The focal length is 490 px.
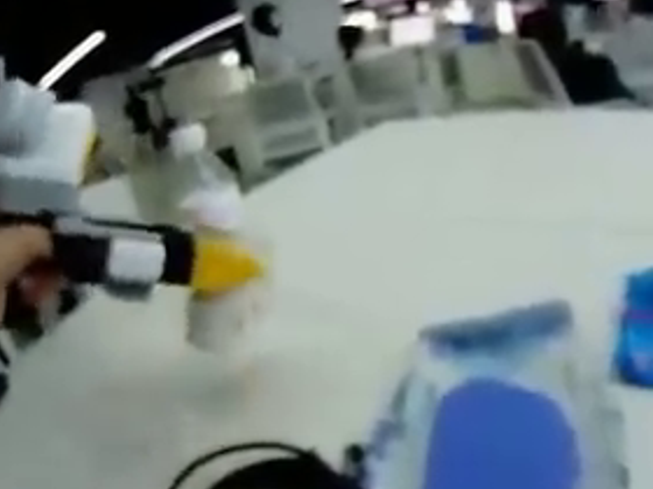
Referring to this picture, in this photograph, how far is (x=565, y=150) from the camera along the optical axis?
0.665 m

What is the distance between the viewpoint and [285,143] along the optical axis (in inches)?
123.83

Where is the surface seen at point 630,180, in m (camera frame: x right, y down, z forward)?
(0.352, -0.090, 0.505)

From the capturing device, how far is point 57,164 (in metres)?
0.250

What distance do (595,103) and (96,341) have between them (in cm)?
201.8

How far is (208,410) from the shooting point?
337mm

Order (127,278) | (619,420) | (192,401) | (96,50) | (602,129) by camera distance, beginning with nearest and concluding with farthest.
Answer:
(619,420) < (127,278) < (192,401) < (602,129) < (96,50)

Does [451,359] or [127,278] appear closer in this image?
[127,278]

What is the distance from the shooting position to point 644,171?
52.0 cm

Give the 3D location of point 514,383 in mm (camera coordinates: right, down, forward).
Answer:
(105, 77, 256)

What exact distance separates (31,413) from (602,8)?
571.2 cm

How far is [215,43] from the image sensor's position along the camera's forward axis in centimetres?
545.0

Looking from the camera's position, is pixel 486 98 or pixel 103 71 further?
pixel 103 71

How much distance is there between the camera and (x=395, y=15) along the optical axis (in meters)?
3.481

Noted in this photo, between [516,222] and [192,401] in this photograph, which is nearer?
[192,401]

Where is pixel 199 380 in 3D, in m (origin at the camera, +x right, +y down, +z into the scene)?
(-0.105, 0.105, 0.379)

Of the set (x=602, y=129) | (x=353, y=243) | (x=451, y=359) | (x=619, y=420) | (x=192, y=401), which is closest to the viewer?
(x=619, y=420)

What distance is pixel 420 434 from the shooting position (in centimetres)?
24.8

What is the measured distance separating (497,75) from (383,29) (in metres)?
1.335

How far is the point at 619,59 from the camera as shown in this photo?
2.231 metres

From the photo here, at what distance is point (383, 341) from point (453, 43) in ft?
14.937

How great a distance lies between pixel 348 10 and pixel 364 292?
5.624 m

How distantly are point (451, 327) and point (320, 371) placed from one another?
99 millimetres
